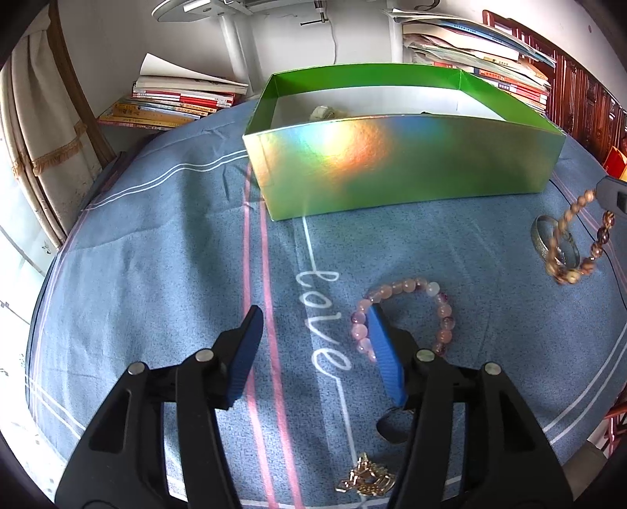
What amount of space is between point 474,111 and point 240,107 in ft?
1.262

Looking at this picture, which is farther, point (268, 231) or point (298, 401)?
point (268, 231)

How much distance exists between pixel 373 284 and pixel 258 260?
78mm

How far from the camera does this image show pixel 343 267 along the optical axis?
0.149m

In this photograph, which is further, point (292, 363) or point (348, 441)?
point (292, 363)

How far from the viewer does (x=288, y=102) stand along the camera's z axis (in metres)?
0.275

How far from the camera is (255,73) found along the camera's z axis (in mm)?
449

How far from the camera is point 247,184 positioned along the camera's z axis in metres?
0.218

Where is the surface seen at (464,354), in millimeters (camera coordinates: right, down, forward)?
(82, 58, 103)

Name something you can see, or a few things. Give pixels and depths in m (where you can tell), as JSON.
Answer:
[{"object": "cloth", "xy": [157, 294], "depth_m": 0.156}, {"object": "amber bracelet", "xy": [568, 251]}, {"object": "silver bangle", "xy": [543, 239]}, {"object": "pink bracelet", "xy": [408, 309]}]

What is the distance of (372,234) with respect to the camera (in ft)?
0.532

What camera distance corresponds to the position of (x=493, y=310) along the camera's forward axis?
4.45 inches

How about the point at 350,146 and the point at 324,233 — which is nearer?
the point at 350,146

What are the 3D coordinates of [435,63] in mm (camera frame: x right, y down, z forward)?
(227, -341, 302)

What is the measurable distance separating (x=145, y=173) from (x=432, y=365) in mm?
411

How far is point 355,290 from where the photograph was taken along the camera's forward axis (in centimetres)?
13.9

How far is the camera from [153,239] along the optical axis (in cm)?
19.5

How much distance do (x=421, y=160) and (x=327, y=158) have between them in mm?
63
